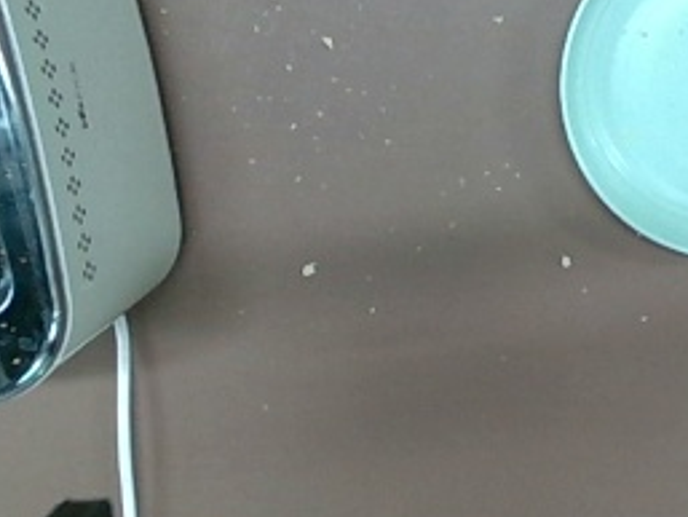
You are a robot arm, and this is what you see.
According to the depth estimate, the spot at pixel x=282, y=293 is 63 centimetres from the camera.
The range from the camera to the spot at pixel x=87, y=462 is 68 centimetres.
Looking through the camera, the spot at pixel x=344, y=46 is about 59 centimetres away.
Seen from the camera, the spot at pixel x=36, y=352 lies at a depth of 47 centimetres.
